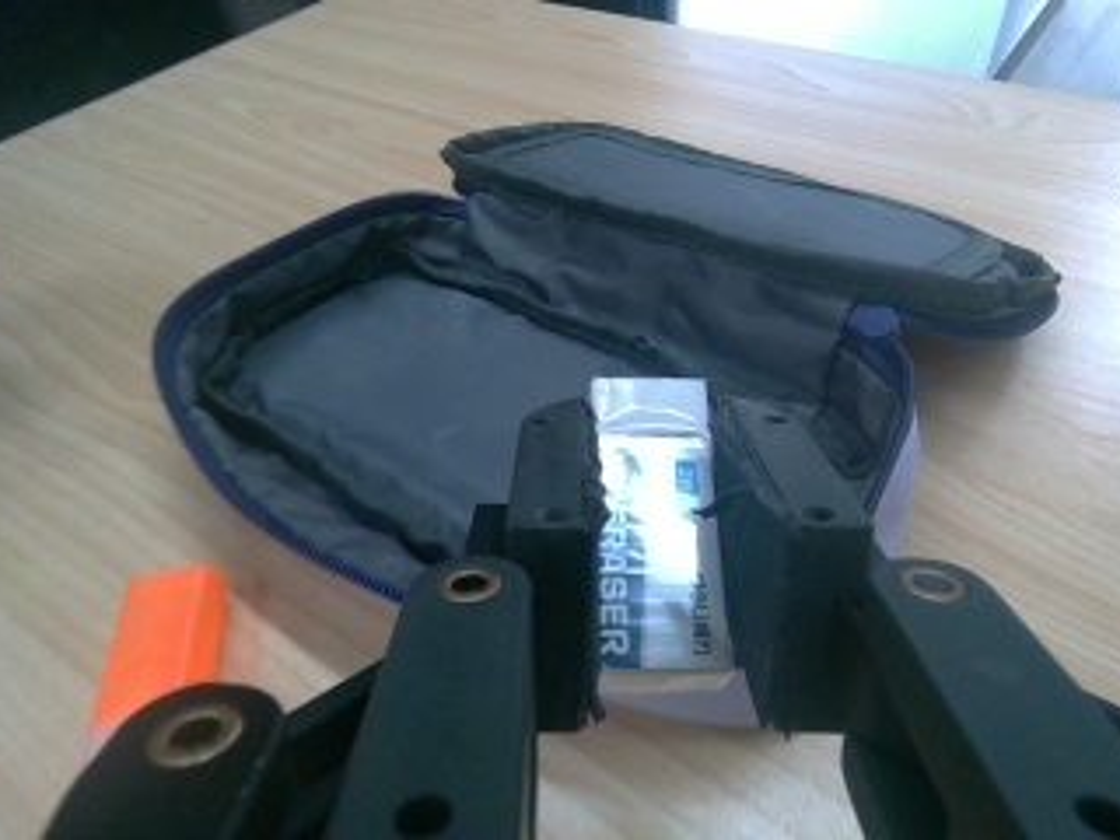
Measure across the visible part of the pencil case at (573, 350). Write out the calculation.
Real span ≈ 26.0 cm
Opposite edges: (161, 394), (1056, 300)
Apparent span = √((1056 - 161)² + (394 - 300)²) = 900 px
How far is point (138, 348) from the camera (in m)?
0.286
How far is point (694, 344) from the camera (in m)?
0.248
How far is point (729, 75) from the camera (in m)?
0.412
